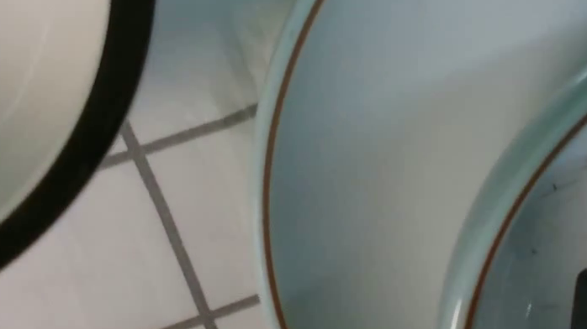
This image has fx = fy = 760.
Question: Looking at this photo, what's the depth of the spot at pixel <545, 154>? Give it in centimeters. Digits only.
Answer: 14.8

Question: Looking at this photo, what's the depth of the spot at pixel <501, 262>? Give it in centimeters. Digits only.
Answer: 15.4

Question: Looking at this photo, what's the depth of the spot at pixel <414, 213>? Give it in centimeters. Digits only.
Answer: 15.2

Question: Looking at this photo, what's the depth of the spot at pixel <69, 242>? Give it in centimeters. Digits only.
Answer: 15.5

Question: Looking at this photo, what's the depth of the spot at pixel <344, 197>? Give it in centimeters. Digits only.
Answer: 14.7

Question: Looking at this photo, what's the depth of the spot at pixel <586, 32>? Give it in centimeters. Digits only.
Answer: 14.8

